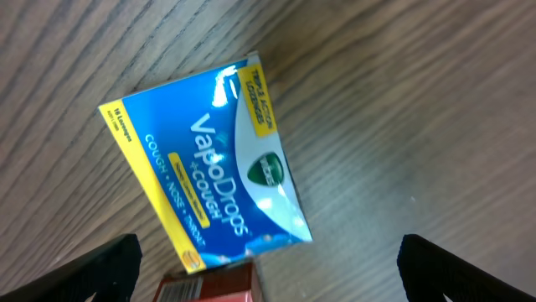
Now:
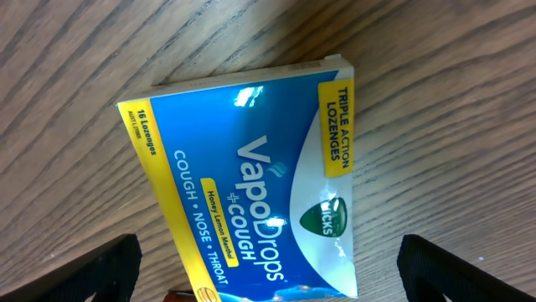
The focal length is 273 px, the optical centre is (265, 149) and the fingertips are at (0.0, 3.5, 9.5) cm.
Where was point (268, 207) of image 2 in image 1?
[221, 168]
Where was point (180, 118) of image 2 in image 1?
[146, 110]
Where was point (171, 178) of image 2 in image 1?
[145, 157]
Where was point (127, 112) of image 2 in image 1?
[107, 112]
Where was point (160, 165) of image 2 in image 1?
[136, 149]
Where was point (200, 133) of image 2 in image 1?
[162, 119]
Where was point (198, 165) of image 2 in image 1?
[164, 144]
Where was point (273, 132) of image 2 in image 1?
[213, 109]
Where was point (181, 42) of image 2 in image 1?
[141, 59]
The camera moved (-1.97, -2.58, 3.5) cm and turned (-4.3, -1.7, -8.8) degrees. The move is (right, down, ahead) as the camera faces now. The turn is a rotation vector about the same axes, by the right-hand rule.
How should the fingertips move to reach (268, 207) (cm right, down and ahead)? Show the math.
Match in image 1: (221, 168)
Lens distortion: small
Without the rotation = (221, 168) rotated by (4.3, 1.7, 8.8) degrees = (229, 141)
Parallax in y = 141 − 207 = -66 px
Pixels from centre = 141 − 149 = -8 px
Depth = (focal length × move down − pixels from centre × move ahead) / parallax = (273 × (-2.58) − (-8) × 3.5) / (-66) = (-704.34 − (-28)) / (-66) = -676.34 / (-66) = 10.2 cm
Right of the camera = (x − centre x) × depth / focal length = (268 − 265) × 10.2 / 273 = 0.1 cm
Down from the camera = (y − centre y) × depth / focal length = (207 − 149) × 10.2 / 273 = 2.2 cm
Offset = (right, down, depth) − fingertips = (0.1, 2.2, 10.2) − (0.0, 3.5, 9.5) = (0.1, -1.3, 0.7) cm
If I closed now, would that point be between the fingertips? maybe
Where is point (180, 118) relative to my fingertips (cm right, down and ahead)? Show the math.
Match in image 1: (146, 110)
Lens distortion: small
Without the rotation = (146, 110) rotated by (4.3, 1.7, 8.8) degrees = (163, 72)
Parallax in y = 72 − 118 = -46 px
Pixels from centre = 72 − 149 = -77 px
Depth = (focal length × move down − pixels from centre × move ahead) / parallax = (273 × (-2.58) − (-77) × 3.5) / (-46) = (-704.34 − (-269.5)) / (-46) = -434.84 / (-46) = 9.5 cm
Right of the camera = (x − centre x) × depth / focal length = (180 − 265) × 9.5 / 273 = -3.0 cm
Down from the camera = (y − centre y) × depth / focal length = (118 − 149) × 9.5 / 273 = -1.1 cm
Offset = (right, down, depth) − fingertips = (-3.0, -1.1, 9.5) − (0.0, 3.5, 9.5) = (-3.0, -4.6, 0.0) cm
If I closed now, would that point be between the fingertips? no
